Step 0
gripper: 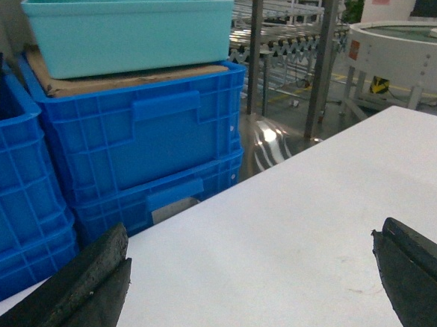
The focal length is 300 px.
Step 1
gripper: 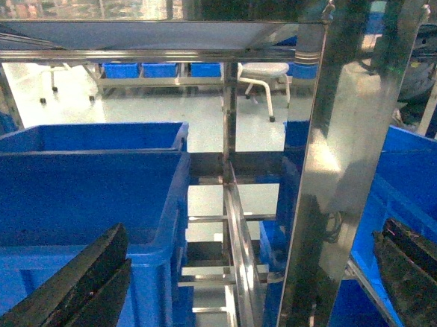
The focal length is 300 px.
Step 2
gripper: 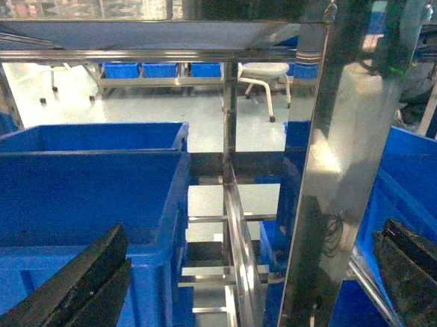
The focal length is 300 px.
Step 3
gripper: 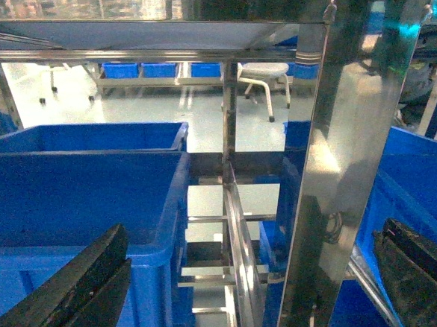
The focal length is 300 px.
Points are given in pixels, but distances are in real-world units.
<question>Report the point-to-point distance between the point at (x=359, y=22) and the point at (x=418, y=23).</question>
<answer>2.7 cm.</answer>
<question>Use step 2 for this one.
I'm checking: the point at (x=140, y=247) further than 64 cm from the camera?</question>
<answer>No.</answer>
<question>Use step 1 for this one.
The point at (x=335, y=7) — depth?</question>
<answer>10.9 cm.</answer>
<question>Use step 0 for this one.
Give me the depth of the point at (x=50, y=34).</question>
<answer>41.2 cm.</answer>
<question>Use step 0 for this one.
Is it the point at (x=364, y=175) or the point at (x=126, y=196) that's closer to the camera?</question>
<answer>The point at (x=126, y=196).</answer>
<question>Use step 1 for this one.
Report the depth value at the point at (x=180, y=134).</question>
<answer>79.4 cm.</answer>
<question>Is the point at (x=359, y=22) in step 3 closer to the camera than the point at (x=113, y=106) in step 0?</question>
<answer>Yes.</answer>
